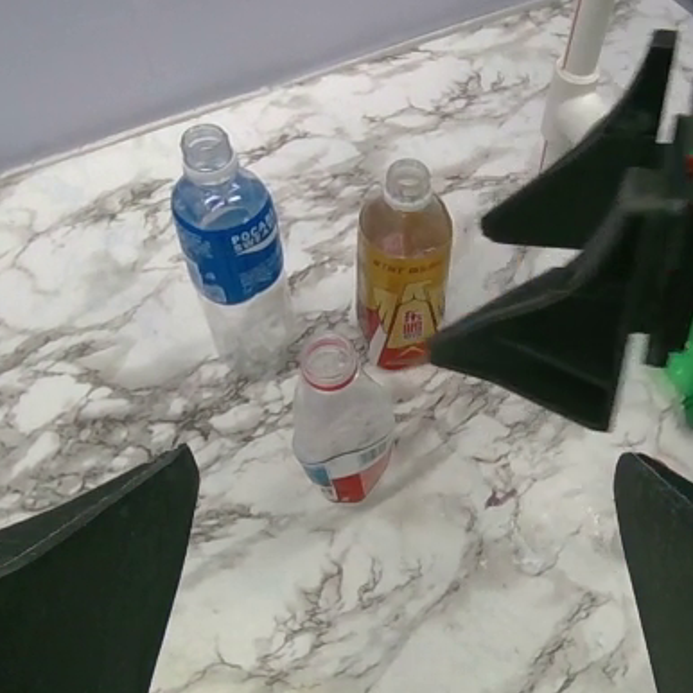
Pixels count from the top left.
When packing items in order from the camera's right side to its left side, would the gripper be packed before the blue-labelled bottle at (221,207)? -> yes
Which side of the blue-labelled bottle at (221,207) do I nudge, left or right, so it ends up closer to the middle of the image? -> left
